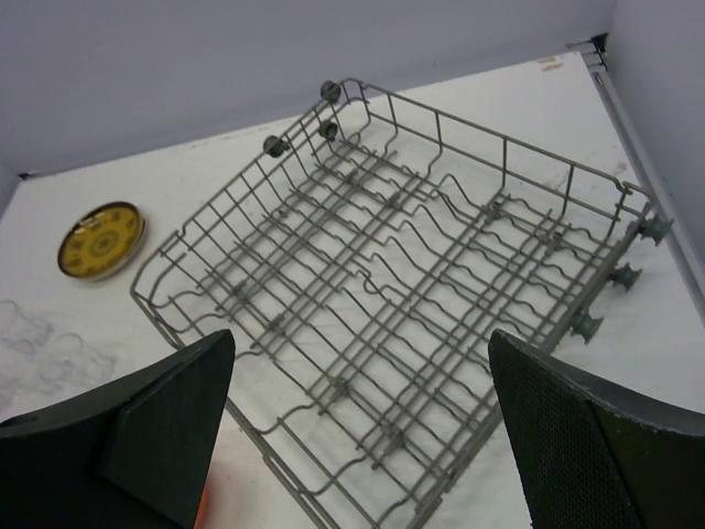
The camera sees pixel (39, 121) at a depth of 809 millimetres.
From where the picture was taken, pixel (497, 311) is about 489 millimetres away.
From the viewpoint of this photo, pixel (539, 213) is 534 millimetres away.
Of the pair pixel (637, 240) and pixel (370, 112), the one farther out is pixel (370, 112).
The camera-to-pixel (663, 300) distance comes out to 449 millimetres.
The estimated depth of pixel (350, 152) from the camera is 677 millimetres.
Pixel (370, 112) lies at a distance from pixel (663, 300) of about 465 millimetres.
